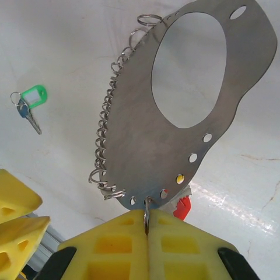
Which one's nearer, the green-tagged key @ (31, 98) or point (238, 238)?
Answer: Point (238, 238)
Which one's nearer, point (74, 228) or point (0, 201)?
Answer: Point (0, 201)
Which one's nearer, point (85, 69) or point (35, 80)?
Answer: Point (85, 69)
Which one's nearer, point (243, 202) or point (39, 105)?
Answer: Point (243, 202)
What's the 3D distance point (238, 238) to the green-tagged key @ (31, 98) (cm)? A rough figure will do.
Answer: Around 29 centimetres
Could you work out the distance between point (35, 80) and point (39, 105) (cm)? A rough figure will do.
Answer: Around 3 centimetres
